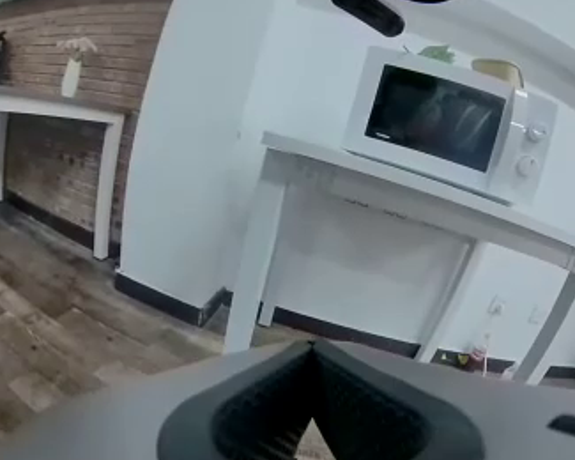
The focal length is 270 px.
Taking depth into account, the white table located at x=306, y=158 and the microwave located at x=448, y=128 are 310 mm apart.
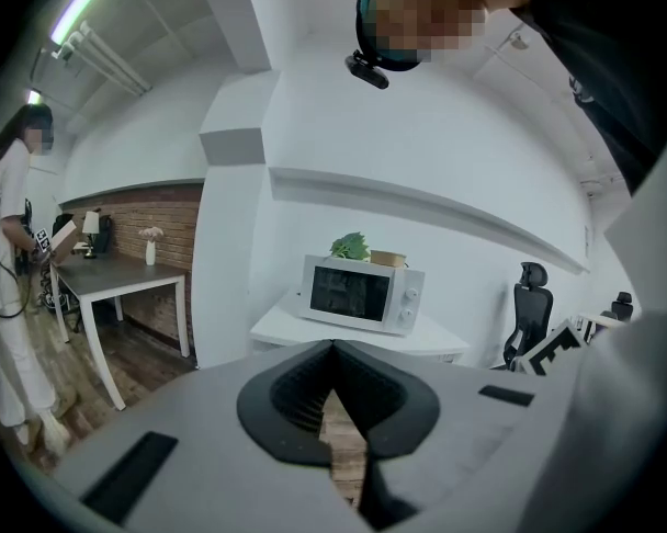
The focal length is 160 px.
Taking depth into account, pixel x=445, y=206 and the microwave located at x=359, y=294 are 992 mm apart.
